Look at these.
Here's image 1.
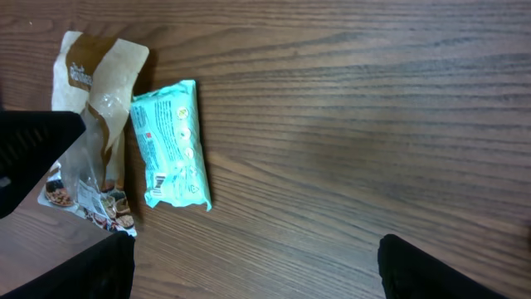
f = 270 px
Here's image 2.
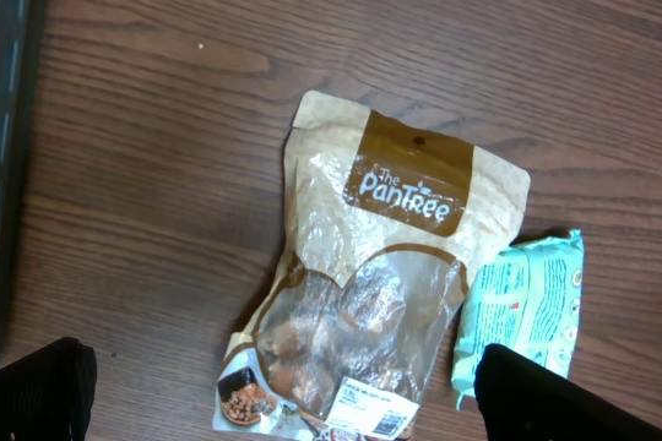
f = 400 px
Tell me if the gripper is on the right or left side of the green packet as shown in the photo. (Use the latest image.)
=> left
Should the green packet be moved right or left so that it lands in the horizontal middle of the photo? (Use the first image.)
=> right
